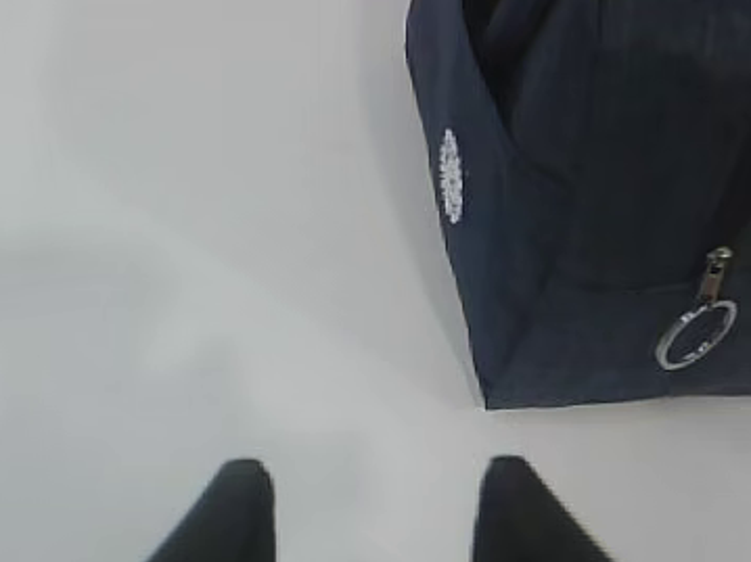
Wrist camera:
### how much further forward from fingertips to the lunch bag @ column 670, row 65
167 mm

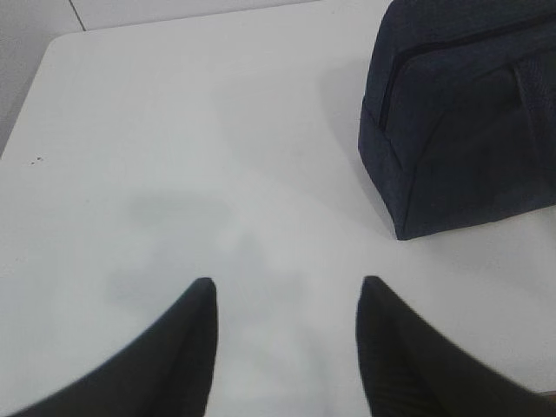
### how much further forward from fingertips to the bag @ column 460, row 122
129 mm

